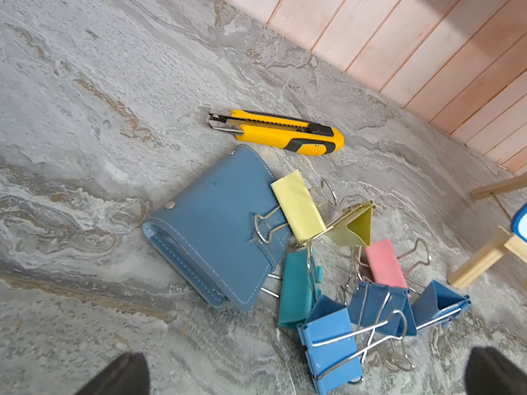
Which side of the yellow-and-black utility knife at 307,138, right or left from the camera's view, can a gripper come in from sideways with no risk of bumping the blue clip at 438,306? left
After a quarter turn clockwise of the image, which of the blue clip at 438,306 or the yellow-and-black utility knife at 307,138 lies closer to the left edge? the blue clip
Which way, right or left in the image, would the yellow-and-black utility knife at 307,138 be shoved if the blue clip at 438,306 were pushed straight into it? left
